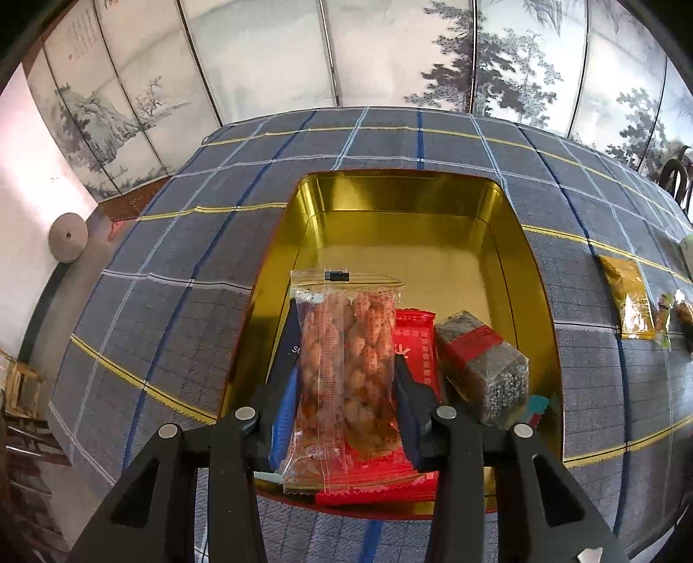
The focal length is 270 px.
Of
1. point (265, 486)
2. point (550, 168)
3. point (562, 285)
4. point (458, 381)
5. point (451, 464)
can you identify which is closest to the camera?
point (451, 464)

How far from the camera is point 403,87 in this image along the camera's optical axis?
2.358 feet

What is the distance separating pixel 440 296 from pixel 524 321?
67mm

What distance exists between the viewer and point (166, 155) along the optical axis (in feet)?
3.351

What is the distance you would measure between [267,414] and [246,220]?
0.805ft

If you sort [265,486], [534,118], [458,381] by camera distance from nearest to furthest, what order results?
[265,486] → [458,381] → [534,118]

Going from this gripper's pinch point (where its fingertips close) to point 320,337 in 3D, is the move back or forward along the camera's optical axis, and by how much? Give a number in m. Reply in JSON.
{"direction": "back", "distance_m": 0.018}

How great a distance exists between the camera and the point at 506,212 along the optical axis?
17.8 centimetres

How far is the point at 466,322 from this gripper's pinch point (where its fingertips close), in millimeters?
72

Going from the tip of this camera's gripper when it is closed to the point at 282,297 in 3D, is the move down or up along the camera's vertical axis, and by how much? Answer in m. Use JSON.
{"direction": "up", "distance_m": 0.033}

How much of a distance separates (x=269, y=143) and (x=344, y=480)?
46.4cm

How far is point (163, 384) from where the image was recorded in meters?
0.177

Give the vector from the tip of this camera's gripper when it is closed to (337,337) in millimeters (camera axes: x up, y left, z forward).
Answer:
(17, 3, -19)

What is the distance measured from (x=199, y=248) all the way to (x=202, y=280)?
0.052m

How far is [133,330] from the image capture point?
0.211m

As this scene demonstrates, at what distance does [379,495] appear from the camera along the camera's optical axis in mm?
96

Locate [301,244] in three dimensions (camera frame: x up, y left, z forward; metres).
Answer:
(0.043, 0.038, 0.224)

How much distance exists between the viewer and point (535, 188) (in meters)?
0.259

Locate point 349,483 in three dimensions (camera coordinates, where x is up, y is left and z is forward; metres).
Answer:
(-0.074, -0.002, 0.086)

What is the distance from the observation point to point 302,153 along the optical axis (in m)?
0.345

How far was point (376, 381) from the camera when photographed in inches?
3.99

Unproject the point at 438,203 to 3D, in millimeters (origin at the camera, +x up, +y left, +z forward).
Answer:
(84, -86, 226)

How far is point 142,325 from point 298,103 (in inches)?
38.84

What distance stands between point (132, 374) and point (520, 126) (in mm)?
724

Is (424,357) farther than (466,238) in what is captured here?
No

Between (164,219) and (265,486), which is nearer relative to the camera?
(265,486)

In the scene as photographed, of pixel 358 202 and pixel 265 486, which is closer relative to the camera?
pixel 265 486
